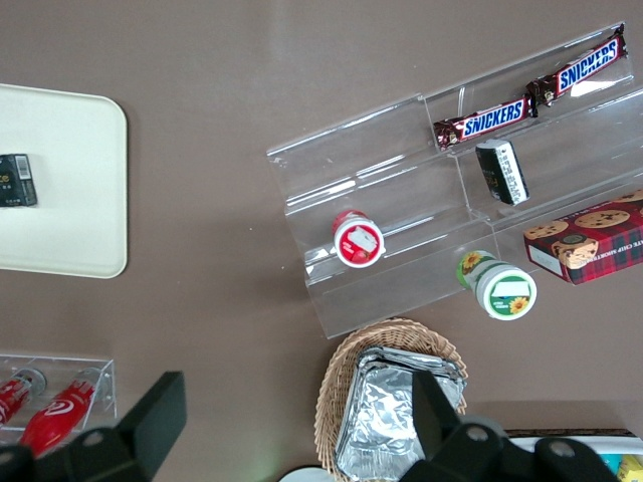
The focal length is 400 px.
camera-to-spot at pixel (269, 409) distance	64.9 cm
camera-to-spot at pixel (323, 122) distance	54.2 cm
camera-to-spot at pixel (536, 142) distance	55.4 cm
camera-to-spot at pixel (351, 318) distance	49.1 cm
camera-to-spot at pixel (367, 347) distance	59.5 cm
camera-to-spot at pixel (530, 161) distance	55.9 cm
